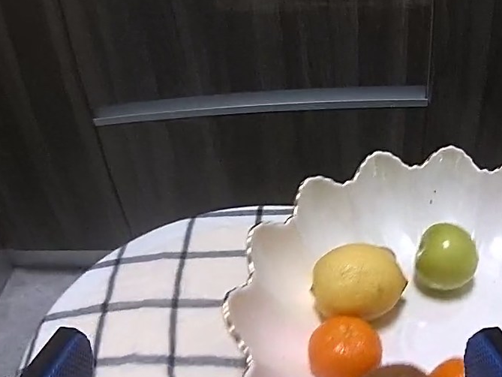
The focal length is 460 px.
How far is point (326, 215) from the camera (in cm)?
34.7
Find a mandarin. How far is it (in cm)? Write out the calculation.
Pixel: (344, 352)
Opposite edges: (312, 374), (372, 327)
Size in the image = sqrt((372 - 312)^2 + (374 - 327)^2) = 76 px
True size ≈ 4.6 cm
Depth = focal length * true size / size in the image = 460 * 4.6 / 76 = 27.8 cm
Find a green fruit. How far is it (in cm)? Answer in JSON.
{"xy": [446, 256], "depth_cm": 30.7}
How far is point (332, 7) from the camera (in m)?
0.651
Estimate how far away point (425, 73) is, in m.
0.710
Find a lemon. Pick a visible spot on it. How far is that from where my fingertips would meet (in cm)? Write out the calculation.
Where the fingertips would meet: at (277, 320), depth ≈ 13.1 cm
Lemon: at (357, 281), depth ≈ 28.5 cm
Ahead = object depth - fingertip depth = 28.5 - 13.1 = 15.4 cm
Right of the fingertips ≈ 5.0 cm
Down from the fingertips ≈ 1.6 cm
Total distance = sqrt(ahead^2 + right^2 + down^2) = sqrt(15.4^2 + 5.0^2 + 1.6^2) = 16.3 cm
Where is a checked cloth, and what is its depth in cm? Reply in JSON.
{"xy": [164, 367], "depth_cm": 30.7}
